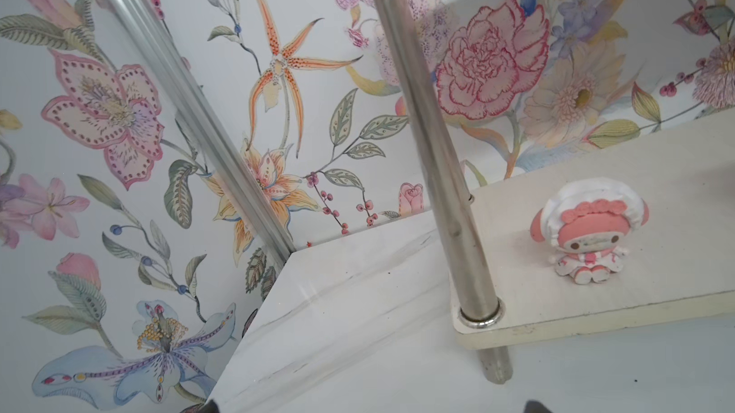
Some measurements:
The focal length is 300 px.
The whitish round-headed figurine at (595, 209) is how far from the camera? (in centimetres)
16.8 cm.

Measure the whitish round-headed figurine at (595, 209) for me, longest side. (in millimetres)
It measures roughly 63 mm.

